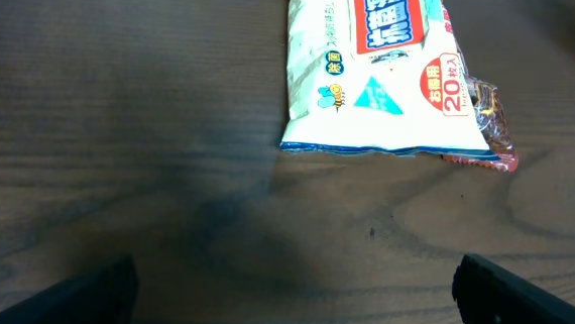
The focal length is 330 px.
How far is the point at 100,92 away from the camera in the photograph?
0.181 meters

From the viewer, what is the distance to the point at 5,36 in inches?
7.06

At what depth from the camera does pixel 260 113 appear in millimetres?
204

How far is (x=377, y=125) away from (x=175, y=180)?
11.5cm

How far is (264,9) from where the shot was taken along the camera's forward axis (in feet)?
0.788

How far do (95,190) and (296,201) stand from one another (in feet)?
0.337

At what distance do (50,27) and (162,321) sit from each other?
175mm

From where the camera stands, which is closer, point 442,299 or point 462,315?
point 462,315

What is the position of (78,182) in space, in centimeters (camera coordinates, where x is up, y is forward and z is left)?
(-1.0, 16.0, 10.2)

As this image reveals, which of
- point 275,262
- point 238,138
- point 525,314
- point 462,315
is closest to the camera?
point 525,314

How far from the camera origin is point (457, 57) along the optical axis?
0.630ft

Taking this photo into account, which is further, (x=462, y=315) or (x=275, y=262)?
(x=275, y=262)

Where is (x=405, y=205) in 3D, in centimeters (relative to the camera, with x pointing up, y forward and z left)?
(-2.7, 20.6, -7.4)

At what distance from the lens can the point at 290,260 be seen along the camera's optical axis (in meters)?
0.173

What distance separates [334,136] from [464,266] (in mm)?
104

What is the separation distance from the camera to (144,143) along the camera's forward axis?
177 mm

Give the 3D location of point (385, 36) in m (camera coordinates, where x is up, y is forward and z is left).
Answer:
(0.076, 0.196, -0.060)

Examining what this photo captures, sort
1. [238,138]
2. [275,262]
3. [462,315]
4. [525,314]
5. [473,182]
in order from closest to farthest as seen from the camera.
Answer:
[525,314], [462,315], [275,262], [238,138], [473,182]

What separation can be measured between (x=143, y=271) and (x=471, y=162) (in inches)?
8.79

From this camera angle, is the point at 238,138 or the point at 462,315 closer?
the point at 462,315

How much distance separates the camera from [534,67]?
1.007 feet

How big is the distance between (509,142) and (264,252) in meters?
0.193

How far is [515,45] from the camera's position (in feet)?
1.028
